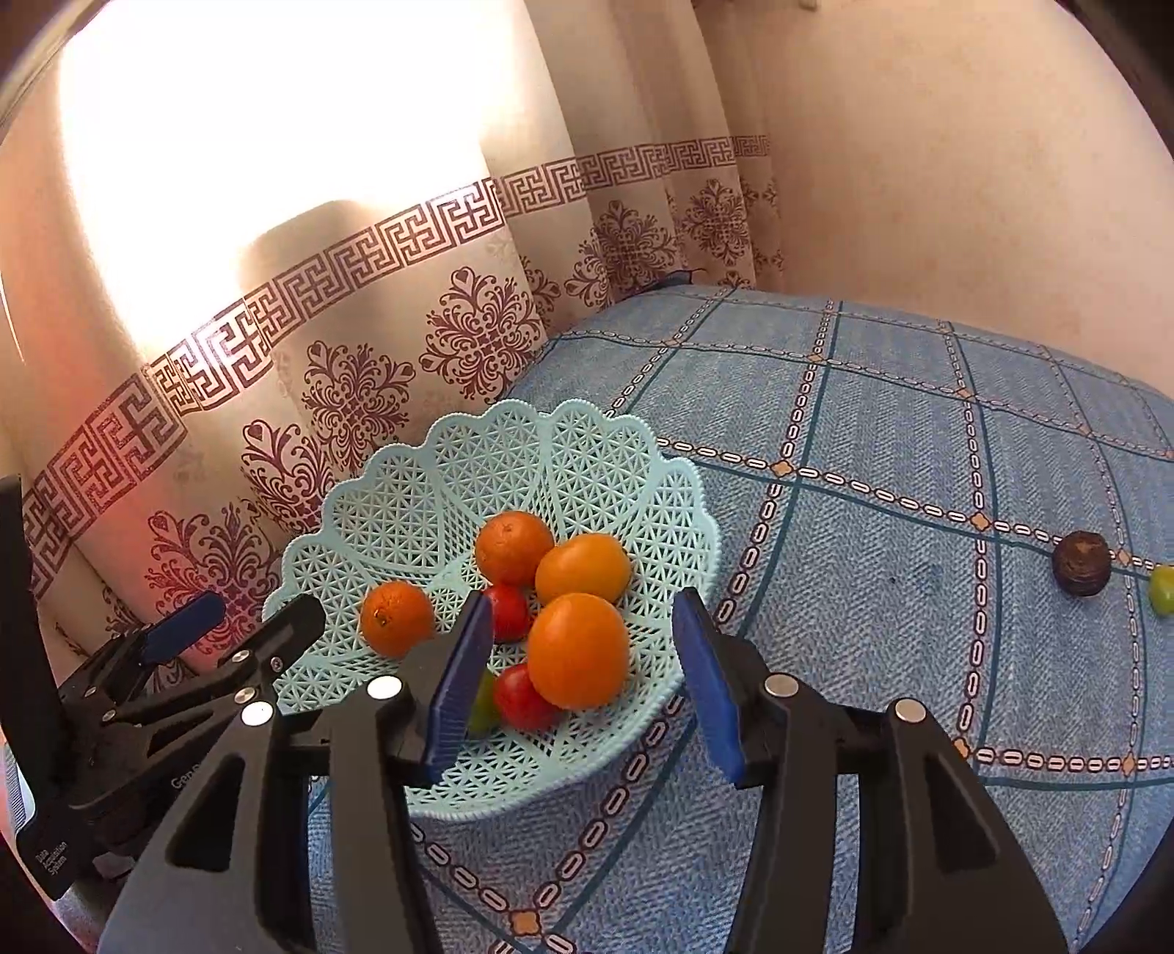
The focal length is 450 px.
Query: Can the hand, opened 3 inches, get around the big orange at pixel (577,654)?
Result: yes
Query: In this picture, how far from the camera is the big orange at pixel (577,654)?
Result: 14.2 centimetres
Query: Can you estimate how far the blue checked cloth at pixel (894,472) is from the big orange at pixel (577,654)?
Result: 20.6 centimetres
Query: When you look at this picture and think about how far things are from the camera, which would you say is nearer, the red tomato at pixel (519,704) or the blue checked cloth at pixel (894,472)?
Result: the red tomato
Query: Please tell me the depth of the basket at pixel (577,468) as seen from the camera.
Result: 24.6 centimetres
